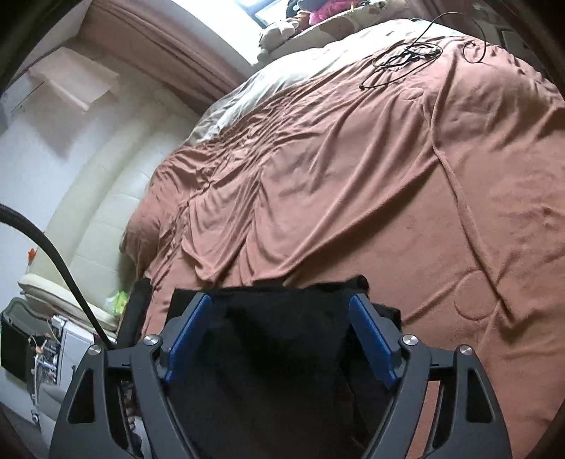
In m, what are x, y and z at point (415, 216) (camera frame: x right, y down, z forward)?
(0.172, -0.029, 0.245)

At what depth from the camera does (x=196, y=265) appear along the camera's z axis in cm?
52.5

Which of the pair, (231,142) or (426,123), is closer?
(426,123)

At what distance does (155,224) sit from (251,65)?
1230 millimetres

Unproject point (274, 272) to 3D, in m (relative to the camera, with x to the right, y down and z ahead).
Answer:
(-0.007, 0.051, 0.344)

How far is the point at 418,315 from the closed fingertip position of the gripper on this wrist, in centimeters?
15.4

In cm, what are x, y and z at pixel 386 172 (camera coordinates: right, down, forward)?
(16.9, -10.5, 31.1)

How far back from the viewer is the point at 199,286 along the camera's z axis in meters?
0.477

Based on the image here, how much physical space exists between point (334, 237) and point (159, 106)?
66.62 inches

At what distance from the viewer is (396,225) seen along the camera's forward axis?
10.17 inches

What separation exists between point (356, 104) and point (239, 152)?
0.463m

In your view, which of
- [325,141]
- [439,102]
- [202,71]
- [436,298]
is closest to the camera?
[436,298]

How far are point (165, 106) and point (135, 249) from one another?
3.769 feet

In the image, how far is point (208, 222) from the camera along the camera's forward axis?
61.1cm

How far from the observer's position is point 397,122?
340mm

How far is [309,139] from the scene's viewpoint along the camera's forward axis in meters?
0.482

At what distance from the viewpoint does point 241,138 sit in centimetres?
87.8

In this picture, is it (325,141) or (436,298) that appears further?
(325,141)

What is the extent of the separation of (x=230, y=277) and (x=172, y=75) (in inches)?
62.04

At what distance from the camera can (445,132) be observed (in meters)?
0.256

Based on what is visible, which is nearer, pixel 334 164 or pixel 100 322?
pixel 334 164

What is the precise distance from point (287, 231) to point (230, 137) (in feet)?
2.519

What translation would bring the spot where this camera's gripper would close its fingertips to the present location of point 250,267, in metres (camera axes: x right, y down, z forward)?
(-0.053, 0.013, 0.265)

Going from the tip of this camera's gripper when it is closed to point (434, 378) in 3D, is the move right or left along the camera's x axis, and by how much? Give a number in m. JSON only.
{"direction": "right", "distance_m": 0.058}

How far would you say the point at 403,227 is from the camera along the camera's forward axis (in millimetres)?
249

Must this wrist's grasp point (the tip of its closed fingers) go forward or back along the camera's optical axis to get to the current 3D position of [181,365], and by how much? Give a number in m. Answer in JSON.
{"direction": "back", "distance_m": 0.060}

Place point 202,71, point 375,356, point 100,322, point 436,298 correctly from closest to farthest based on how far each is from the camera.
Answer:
point 375,356
point 436,298
point 100,322
point 202,71
